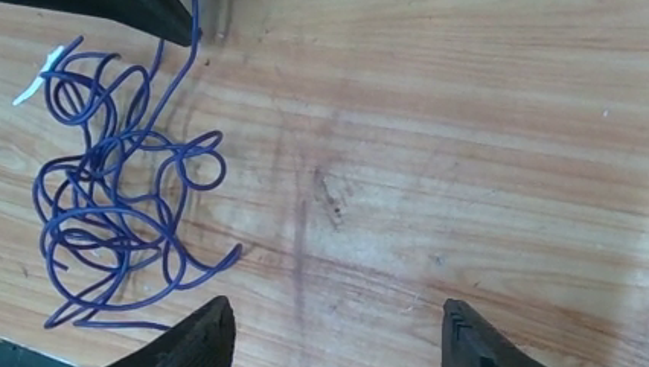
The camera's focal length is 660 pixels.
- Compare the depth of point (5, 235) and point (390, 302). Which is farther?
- That's point (5, 235).
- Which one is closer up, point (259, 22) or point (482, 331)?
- It's point (482, 331).
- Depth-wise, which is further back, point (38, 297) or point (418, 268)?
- Point (38, 297) is more distant.
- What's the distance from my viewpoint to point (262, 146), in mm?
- I'd say 236 mm.
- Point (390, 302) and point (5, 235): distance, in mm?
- approx 171 mm
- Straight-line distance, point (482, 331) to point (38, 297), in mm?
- Just about 214 mm.
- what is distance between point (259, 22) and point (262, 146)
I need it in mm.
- Estimated: 45 mm.
